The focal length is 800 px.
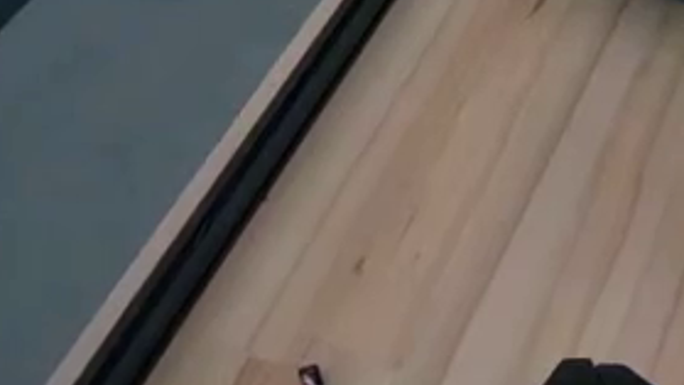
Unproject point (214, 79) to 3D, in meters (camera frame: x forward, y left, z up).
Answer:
(1.576, 0.223, 0.205)

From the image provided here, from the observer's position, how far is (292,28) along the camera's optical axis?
1.62 m

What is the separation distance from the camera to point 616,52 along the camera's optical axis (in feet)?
1.57

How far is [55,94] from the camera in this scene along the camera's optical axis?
1.60m

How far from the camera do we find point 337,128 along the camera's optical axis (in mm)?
468

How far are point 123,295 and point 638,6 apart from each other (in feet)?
1.15

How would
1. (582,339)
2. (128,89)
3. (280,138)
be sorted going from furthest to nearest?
(128,89), (280,138), (582,339)

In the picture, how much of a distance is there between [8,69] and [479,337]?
1443 mm

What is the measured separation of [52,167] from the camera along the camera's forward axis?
59.69 inches

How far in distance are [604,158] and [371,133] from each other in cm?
13.4

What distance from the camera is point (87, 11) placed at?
169.9 cm

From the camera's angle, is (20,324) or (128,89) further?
(128,89)

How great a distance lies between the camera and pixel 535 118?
458mm

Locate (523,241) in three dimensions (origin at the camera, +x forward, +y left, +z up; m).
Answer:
(0.418, -0.097, -0.026)

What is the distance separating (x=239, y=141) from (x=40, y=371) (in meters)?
1.00

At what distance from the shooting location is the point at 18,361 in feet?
4.37

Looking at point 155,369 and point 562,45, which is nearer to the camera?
point 155,369

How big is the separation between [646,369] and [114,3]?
1.52m

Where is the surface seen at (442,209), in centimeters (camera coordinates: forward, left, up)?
(43.4, -5.6, -0.9)

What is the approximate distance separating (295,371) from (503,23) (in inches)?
9.88

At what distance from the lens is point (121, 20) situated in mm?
1679

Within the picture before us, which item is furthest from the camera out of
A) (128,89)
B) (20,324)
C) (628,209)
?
(128,89)

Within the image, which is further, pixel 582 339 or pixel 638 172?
pixel 638 172
